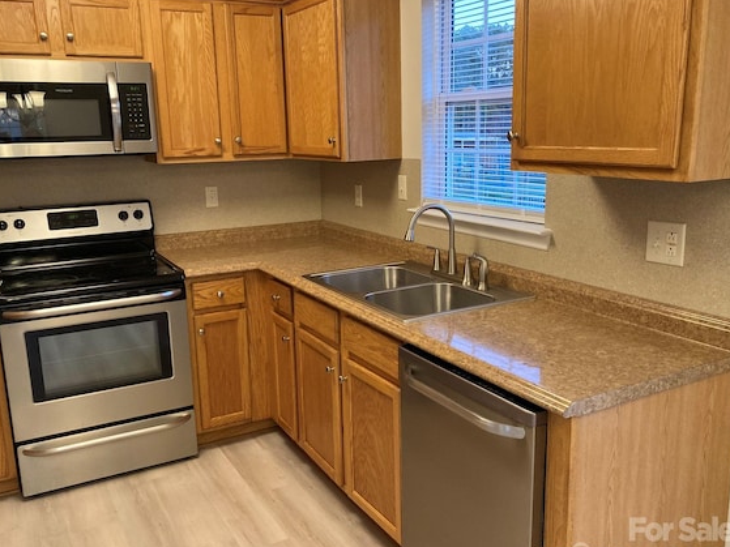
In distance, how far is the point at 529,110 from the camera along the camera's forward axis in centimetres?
179

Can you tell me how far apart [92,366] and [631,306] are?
209 cm

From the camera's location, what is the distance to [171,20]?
290cm

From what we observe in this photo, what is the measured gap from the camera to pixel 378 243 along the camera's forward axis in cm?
318

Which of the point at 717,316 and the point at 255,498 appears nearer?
the point at 717,316

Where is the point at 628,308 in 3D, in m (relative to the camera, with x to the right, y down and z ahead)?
(0.78, 0.10, 1.95)

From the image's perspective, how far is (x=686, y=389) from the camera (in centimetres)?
160

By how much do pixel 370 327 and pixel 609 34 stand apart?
43.5 inches

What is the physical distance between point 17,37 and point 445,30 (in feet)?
5.72

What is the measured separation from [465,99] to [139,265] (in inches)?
64.1

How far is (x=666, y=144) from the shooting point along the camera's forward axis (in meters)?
1.45

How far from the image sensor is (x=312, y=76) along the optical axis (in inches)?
117

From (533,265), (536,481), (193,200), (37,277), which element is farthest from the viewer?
(193,200)

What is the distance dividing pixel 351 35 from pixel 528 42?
1.16 m

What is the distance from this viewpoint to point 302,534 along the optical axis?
2.43 m

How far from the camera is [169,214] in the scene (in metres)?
3.36

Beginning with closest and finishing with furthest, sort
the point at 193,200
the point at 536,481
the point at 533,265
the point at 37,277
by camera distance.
the point at 536,481
the point at 533,265
the point at 37,277
the point at 193,200

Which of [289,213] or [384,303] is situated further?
[289,213]

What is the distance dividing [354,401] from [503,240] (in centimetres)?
81

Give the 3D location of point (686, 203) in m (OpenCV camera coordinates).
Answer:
(0.86, -0.19, 1.77)

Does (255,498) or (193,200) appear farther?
(193,200)

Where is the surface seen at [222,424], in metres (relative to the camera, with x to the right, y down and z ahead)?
(-0.68, 0.72, 3.08)

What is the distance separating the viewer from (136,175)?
326 centimetres
